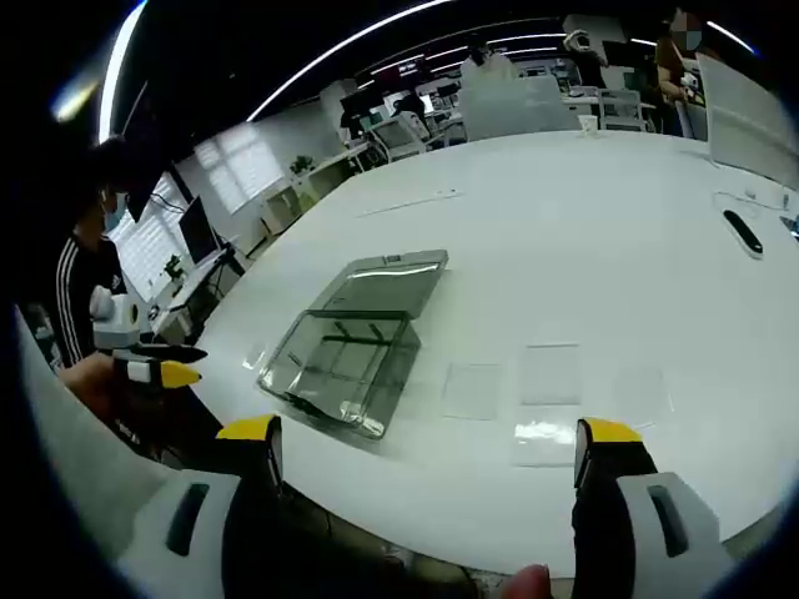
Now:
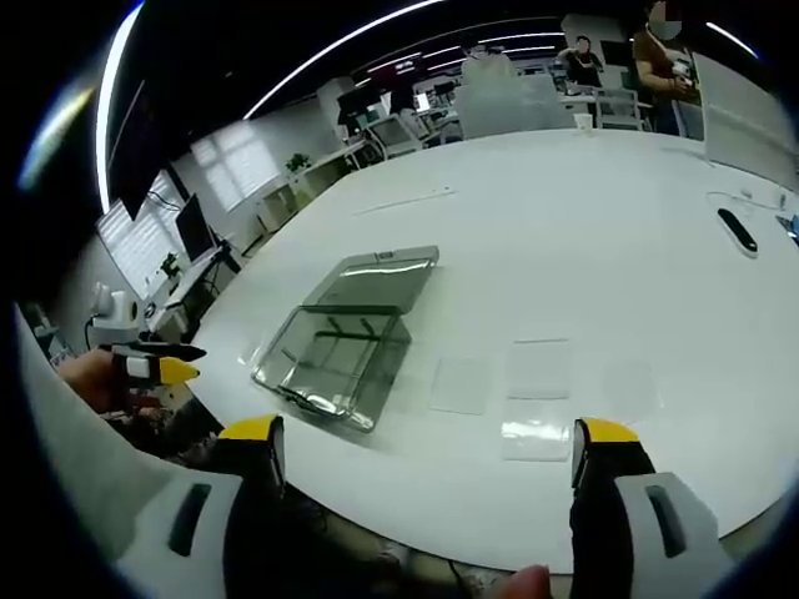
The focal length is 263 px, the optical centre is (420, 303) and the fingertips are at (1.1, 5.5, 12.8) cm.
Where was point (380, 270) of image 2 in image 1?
[388, 272]
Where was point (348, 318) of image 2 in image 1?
[356, 323]
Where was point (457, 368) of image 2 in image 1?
[468, 374]
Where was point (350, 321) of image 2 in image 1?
[358, 326]
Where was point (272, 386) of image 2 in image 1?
[279, 391]
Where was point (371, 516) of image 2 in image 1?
[377, 521]
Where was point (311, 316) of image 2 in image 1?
[318, 320]
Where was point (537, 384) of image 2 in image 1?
[548, 389]
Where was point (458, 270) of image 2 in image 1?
[467, 272]
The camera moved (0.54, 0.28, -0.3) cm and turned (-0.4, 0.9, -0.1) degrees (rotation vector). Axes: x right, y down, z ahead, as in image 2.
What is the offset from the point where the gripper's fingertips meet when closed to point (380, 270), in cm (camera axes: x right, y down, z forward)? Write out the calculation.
In image 1: (388, 272)
Lens distortion: small
Without the rotation = (388, 272) rotated by (0.4, -0.9, 0.1) degrees = (384, 270)
Parallax in x = 384 − 380 = 4 px, too small to triangulate
Depth by eye ≈ 35.8 cm
Right of the camera = (x − centre x) × depth / focal length = (380 − 420) × 35.8 / 263 = -5.4 cm
Down from the camera = (y − centre y) × depth / focal length = (270 − 303) × 35.8 / 263 = -4.5 cm
From the fingertips = (right, down, depth) − fingertips = (-5.4, -4.5, 35.8) − (1.1, 5.5, 12.8) = (-6.5, -10.0, 23.0) cm
If I closed now, would that point be between the fingertips? no
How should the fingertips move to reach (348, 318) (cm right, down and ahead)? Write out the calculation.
In image 1: (356, 323)
Lens distortion: small
Without the rotation = (356, 323) rotated by (0.4, -0.9, 0.1) degrees = (352, 321)
Parallax in x = 352 − 348 = 4 px, too small to triangulate
Depth by eye ≈ 29.4 cm
Right of the camera ≈ -8.2 cm
Down from the camera ≈ 1.8 cm
From the fingertips = (right, down, depth) − fingertips = (-8.2, 1.8, 29.4) − (1.1, 5.5, 12.8) = (-9.3, -3.7, 16.6) cm
If I closed now, would that point be between the fingertips? no
